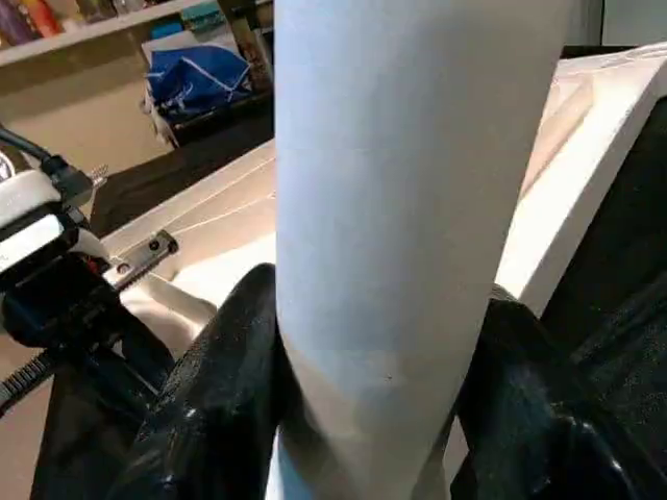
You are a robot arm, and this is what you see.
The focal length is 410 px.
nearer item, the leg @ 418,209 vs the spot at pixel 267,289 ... The leg @ 418,209
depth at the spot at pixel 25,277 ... 19.8 centimetres
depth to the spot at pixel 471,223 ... 5.4 centimetres
